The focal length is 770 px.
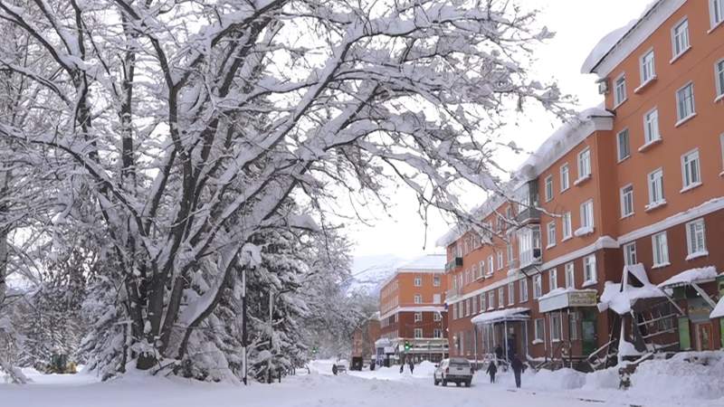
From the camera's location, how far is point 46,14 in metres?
13.3

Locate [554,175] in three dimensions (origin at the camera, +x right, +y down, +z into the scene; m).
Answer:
(11.07, -1.59, 44.44)

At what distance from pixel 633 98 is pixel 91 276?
1045 inches

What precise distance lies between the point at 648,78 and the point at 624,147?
4.14 meters

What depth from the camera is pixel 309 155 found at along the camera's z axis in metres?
14.5

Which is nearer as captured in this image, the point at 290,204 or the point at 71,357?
the point at 290,204

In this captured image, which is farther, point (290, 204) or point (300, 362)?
point (300, 362)

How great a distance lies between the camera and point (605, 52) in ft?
119

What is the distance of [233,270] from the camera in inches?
905

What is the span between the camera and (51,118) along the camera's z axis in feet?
55.4

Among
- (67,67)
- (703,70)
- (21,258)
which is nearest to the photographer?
(67,67)

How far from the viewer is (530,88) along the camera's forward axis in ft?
43.8

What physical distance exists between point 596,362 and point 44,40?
2895cm

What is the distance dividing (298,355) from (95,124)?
2104cm

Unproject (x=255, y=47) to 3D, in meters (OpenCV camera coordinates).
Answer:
(-2.17, -3.19, 15.79)

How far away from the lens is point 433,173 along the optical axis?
13.9m

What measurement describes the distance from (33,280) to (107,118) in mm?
3978

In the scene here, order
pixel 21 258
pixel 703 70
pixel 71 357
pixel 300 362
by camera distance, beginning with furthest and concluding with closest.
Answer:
pixel 71 357 > pixel 300 362 > pixel 703 70 > pixel 21 258

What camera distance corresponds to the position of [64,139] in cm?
1375

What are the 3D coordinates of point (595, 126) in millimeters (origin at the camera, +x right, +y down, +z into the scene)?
(11249, -3721, 37125)

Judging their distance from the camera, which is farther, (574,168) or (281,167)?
(574,168)

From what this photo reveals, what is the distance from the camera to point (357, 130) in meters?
14.9

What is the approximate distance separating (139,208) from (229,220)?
2.89m
